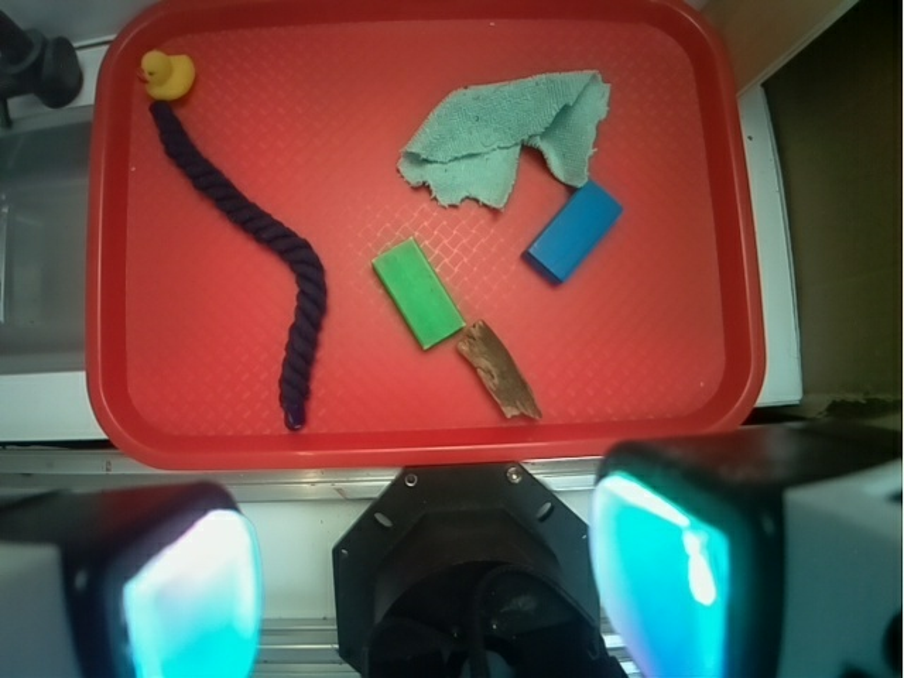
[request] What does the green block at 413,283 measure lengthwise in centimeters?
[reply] 6.4
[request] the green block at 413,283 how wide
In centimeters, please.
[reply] 3.0
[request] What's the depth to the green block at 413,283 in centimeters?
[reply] 28.7
